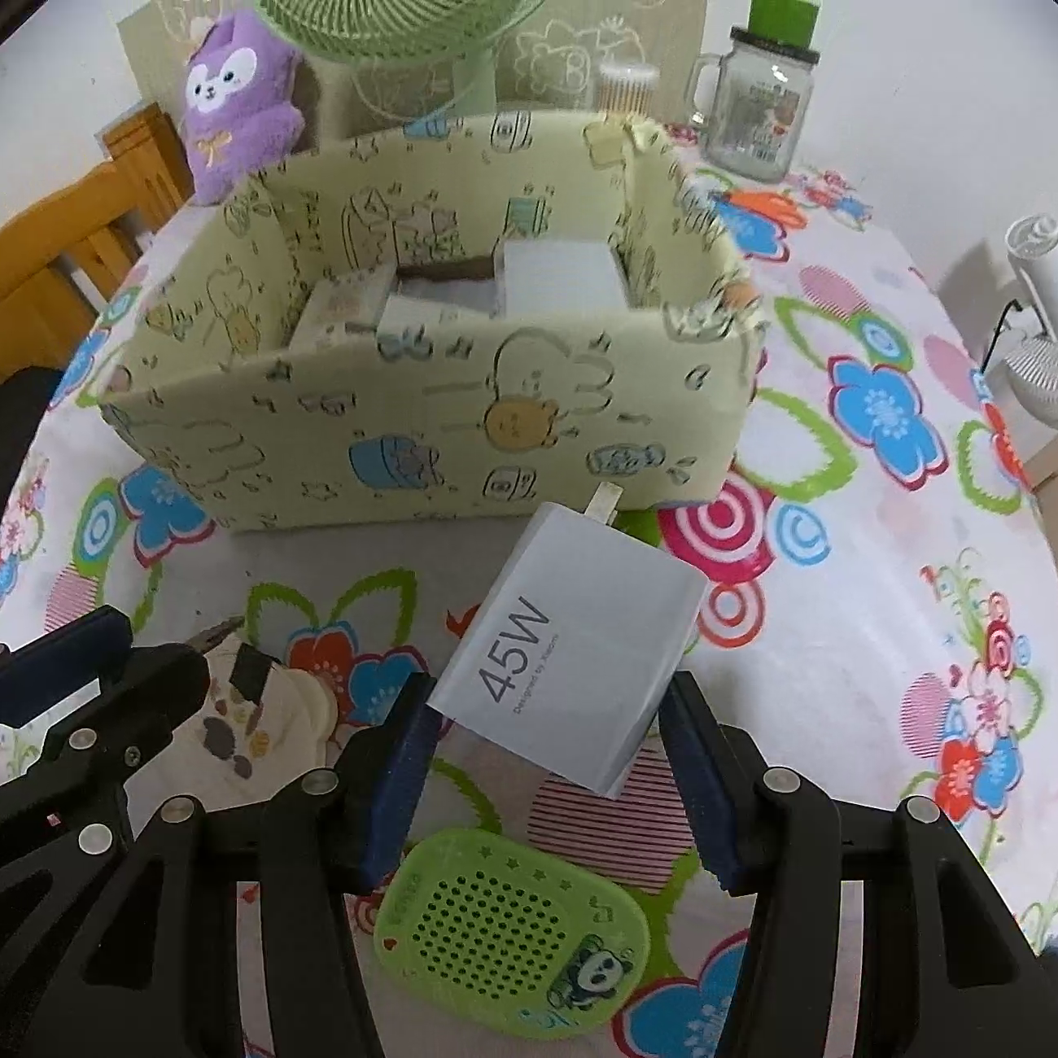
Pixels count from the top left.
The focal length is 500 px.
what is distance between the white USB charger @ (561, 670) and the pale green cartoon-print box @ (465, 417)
6.9 cm
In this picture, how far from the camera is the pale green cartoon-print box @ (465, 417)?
12.6 cm
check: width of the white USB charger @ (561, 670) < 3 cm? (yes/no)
No
